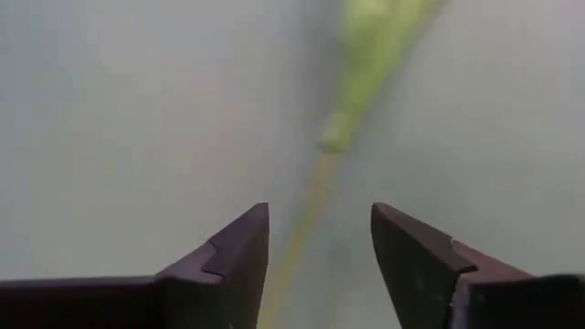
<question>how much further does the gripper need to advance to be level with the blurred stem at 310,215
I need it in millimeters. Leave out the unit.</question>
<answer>21</answer>
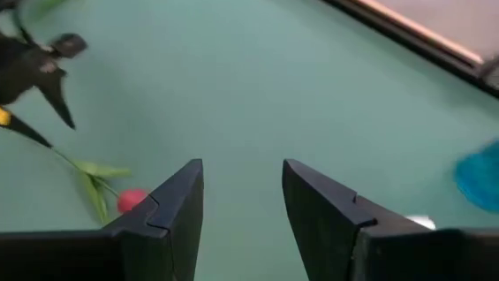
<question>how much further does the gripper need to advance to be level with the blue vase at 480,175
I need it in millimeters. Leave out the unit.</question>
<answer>147</answer>
